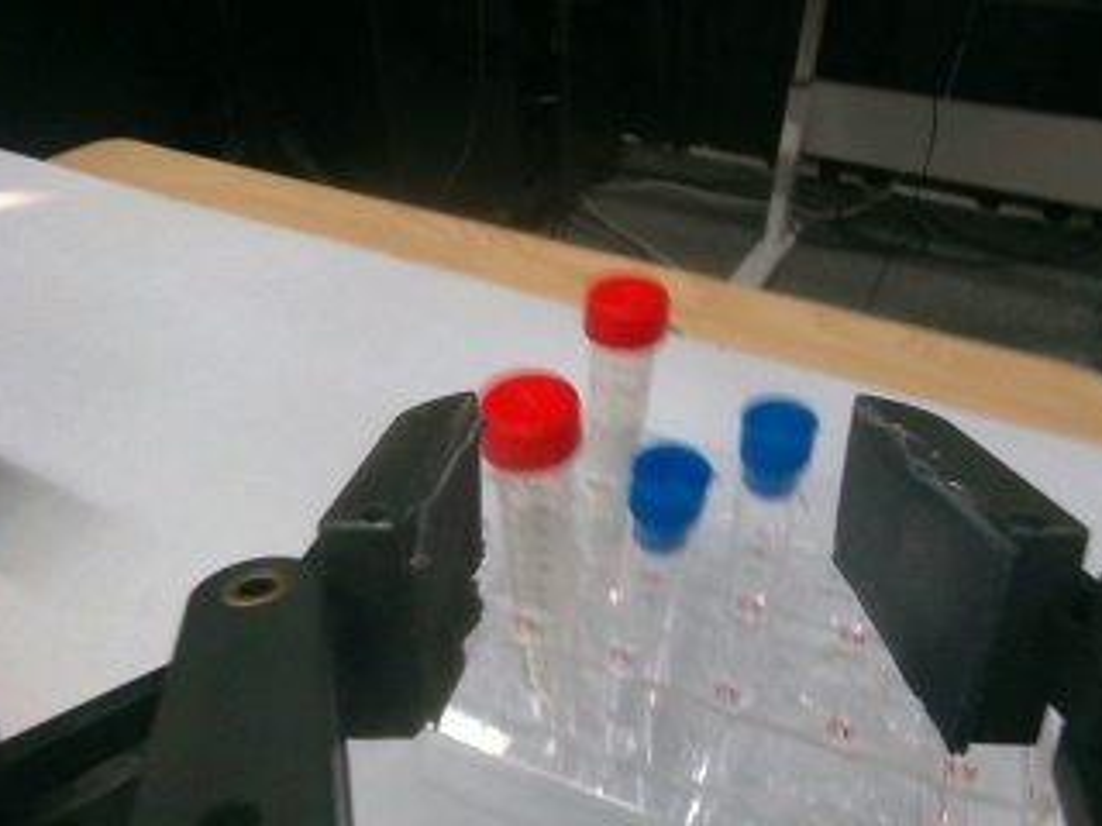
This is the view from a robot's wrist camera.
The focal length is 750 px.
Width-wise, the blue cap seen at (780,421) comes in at 1.4cm.
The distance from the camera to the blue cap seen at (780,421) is 16.0cm.
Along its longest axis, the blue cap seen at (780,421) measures 2.1cm.
